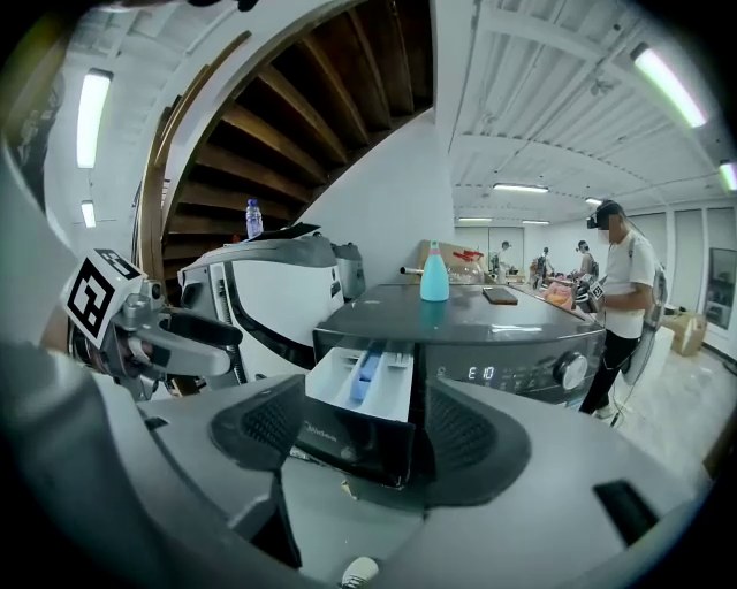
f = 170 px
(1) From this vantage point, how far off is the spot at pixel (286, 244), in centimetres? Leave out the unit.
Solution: 54.4
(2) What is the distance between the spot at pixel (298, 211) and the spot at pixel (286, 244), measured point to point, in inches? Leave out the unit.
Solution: 58.0
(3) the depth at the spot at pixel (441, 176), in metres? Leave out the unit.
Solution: 1.453
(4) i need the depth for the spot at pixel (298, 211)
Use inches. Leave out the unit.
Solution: 68.1
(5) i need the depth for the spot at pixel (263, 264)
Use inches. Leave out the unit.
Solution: 19.4
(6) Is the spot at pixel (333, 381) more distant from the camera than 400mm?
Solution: no
